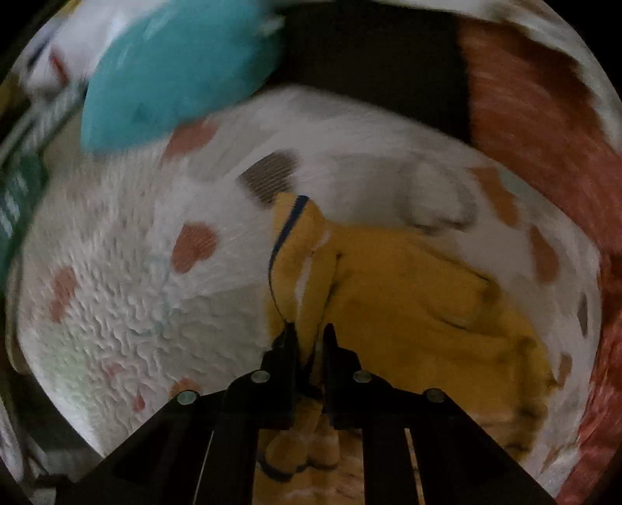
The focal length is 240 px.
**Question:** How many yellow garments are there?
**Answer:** Just one

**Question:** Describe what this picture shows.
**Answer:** A dark two-fingered gripper is at a crumpled yellow piece of clothing lying on a pale quilted bed cover with a printed pattern, with a teal item and reddish fabric nearby.

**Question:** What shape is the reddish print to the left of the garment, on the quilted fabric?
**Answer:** It is shaped like a heart.

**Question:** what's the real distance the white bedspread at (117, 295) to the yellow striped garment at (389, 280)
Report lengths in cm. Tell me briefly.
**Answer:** Approximately 28.6 centimetres.

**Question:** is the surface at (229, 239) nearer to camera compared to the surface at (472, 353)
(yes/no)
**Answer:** no

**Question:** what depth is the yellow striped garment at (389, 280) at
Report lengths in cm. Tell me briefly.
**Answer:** Maybe 15.4 centimetres.

